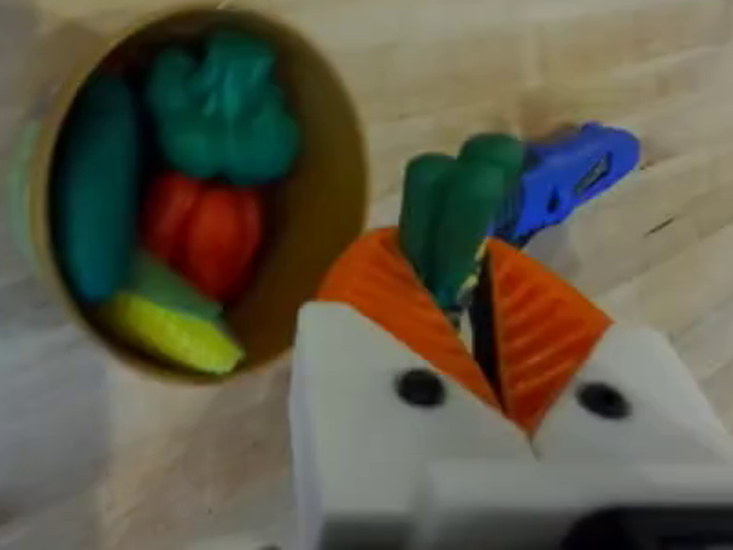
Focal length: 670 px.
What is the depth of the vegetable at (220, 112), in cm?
25.9
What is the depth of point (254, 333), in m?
0.284
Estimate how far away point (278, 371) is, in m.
0.385
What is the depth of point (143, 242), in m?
0.276
